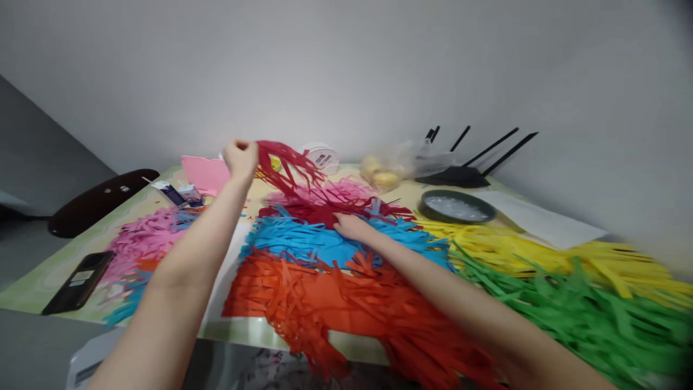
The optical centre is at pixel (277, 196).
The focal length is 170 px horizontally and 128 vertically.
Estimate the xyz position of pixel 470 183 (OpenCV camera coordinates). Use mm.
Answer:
(742, -68, 663)

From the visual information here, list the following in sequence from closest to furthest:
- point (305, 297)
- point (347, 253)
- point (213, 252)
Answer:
1. point (213, 252)
2. point (305, 297)
3. point (347, 253)

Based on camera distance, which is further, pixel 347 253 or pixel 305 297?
pixel 347 253

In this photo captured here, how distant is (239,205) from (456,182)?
0.850 m

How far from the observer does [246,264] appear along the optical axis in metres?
0.412

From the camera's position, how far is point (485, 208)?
486 mm

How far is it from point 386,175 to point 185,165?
28.72 inches

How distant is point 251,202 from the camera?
2.132 ft

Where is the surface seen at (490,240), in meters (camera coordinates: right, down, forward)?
(0.498, 0.139, 0.404)

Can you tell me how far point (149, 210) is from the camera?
0.655 metres

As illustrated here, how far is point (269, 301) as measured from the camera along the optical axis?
0.342 meters

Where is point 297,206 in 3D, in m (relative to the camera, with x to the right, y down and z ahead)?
(0.060, 0.044, 0.548)

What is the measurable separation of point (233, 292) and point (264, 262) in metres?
0.101

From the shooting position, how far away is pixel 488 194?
628 millimetres

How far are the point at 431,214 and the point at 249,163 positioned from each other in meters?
0.553

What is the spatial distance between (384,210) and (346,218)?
0.179 meters

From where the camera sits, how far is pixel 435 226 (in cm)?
47.9

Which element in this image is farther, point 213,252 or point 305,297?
point 305,297

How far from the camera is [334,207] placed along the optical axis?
1.702 ft

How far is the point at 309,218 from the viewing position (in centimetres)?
52.1

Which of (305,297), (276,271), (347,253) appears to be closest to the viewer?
(305,297)

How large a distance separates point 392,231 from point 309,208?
225 millimetres
